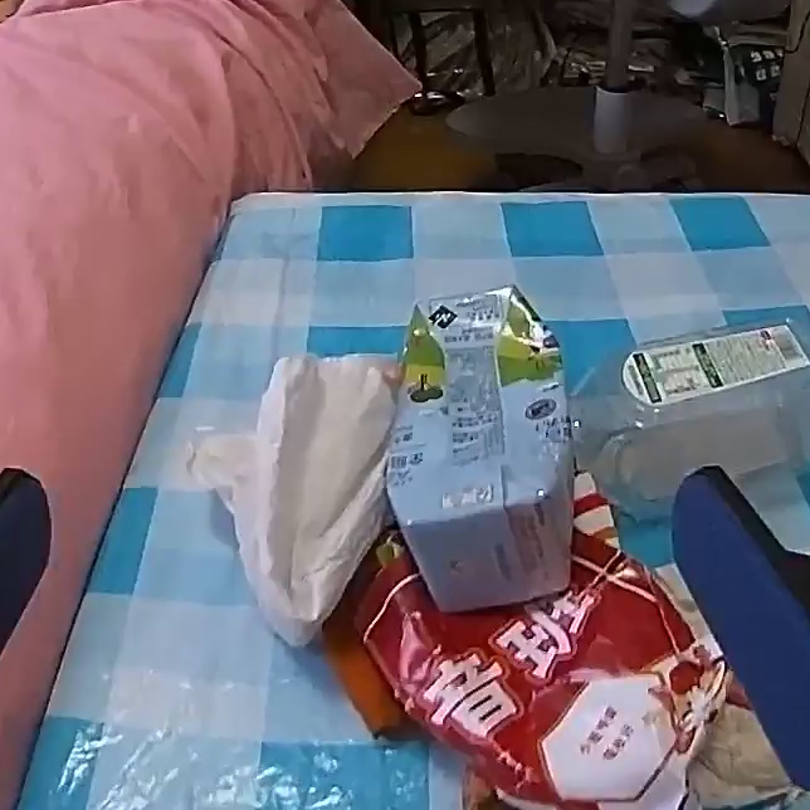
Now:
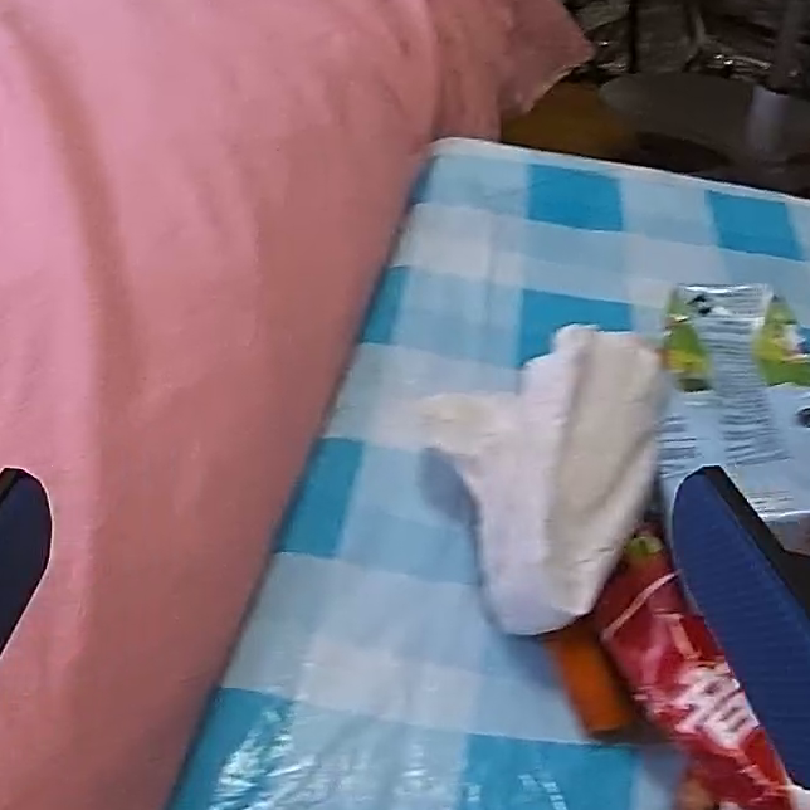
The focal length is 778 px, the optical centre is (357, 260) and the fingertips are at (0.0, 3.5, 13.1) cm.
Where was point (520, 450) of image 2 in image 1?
[256, 477]
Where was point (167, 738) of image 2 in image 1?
[1, 765]
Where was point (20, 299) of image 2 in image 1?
out of view
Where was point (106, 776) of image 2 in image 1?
out of view
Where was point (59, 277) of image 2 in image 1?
out of view
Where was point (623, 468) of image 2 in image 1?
[356, 482]
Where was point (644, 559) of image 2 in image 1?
[391, 563]
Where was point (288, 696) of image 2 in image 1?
[99, 719]
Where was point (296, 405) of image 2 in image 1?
[92, 464]
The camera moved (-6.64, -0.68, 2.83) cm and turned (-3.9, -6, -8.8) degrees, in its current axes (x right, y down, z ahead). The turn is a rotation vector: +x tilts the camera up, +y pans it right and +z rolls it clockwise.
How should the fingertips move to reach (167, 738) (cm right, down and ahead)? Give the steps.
Match in image 1: (1, 765)
Lens distortion: too large to triangulate
Depth by eye ~ 19.8 cm
Right of the camera ~ -5.7 cm
Down from the camera ~ 14.5 cm
Offset = (right, down, depth) - fingertips = (-5.7, 14.5, 19.8) - (0.0, 3.5, 13.1) = (-5.7, 11.0, 6.7) cm
Between the fingers? no
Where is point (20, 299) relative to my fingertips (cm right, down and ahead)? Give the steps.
Match in image 1: out of view, so can't triangulate
Depth by eye ~ 29.2 cm
Right of the camera ~ -13.5 cm
Down from the camera ~ 1.6 cm
Offset = (right, down, depth) - fingertips = (-13.5, 1.6, 29.2) - (0.0, 3.5, 13.1) = (-13.5, -1.9, 16.1) cm
Between the fingers? no
